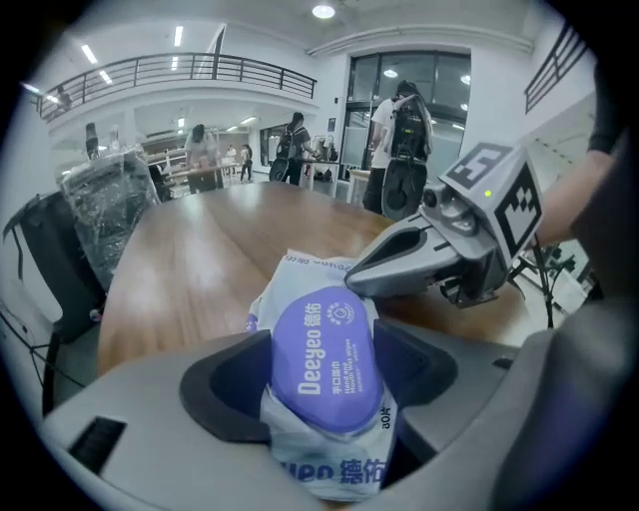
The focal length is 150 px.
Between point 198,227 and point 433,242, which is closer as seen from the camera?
point 433,242

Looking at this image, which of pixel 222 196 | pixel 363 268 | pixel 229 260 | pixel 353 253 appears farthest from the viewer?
pixel 222 196

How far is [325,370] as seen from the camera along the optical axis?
0.083 m

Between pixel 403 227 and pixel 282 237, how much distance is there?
0.192m

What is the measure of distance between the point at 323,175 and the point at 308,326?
17.041 feet

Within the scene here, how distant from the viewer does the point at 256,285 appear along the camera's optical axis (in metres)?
0.163

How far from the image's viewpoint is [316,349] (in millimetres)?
95

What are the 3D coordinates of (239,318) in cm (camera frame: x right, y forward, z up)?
(-7.8, 12.7, -6.4)

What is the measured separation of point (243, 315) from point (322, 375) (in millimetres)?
93

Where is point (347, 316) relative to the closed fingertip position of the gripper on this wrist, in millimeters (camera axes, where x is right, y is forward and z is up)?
(14, 8, 0)

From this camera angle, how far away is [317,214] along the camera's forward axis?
363mm

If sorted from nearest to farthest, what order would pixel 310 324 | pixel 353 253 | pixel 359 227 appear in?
pixel 310 324, pixel 353 253, pixel 359 227

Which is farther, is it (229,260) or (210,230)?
(210,230)

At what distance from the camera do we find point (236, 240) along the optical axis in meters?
0.236

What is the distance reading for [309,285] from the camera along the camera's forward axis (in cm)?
14.3

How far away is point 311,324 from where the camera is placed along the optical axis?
109 millimetres

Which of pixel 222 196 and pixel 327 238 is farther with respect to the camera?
pixel 222 196

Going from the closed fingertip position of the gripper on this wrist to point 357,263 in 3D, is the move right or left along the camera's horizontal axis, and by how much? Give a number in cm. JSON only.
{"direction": "right", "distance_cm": 3.1}

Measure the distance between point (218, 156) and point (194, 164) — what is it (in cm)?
32.1

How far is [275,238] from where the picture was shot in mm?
253

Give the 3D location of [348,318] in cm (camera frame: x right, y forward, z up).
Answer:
(2.3, 11.6, -5.4)

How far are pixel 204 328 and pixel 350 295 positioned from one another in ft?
0.465

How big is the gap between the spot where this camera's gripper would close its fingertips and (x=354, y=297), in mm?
36

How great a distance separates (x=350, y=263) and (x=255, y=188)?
1.809 feet

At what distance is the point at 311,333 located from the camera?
10.4 cm

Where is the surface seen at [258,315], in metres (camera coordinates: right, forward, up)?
(-0.053, 0.117, -0.054)
